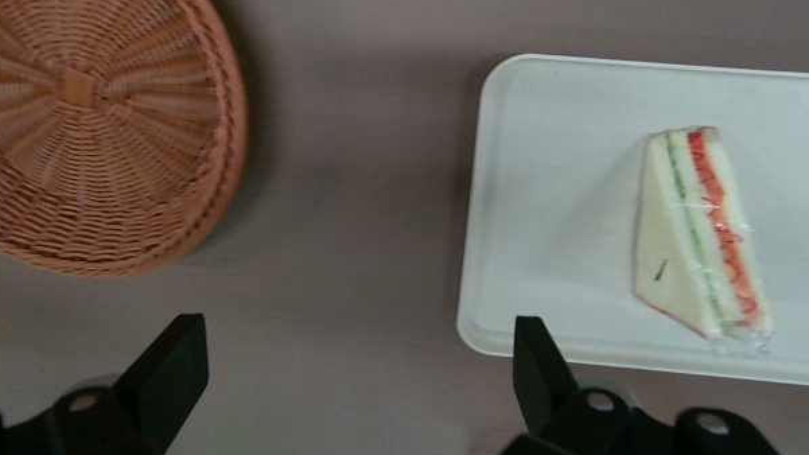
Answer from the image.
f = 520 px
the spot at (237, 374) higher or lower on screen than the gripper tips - lower
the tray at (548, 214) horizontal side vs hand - right
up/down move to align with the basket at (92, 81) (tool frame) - up 6.7 cm
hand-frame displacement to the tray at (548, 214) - right 13.1 cm, then down 4.0 cm, then forward 25.6 cm
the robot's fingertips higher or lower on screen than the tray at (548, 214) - lower
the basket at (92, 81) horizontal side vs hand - left
